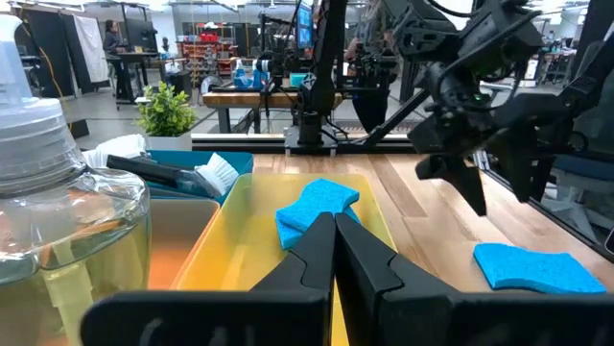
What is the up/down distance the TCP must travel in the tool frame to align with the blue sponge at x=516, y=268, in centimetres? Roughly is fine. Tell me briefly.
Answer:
Just 17 cm down.
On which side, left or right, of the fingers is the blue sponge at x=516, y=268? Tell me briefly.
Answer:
Right.
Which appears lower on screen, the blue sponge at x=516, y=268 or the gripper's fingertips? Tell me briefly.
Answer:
In the photo, the blue sponge at x=516, y=268 appears lower than the gripper's fingertips.
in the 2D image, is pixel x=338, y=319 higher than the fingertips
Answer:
No.
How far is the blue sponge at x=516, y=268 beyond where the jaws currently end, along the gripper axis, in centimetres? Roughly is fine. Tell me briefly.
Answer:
20 cm.
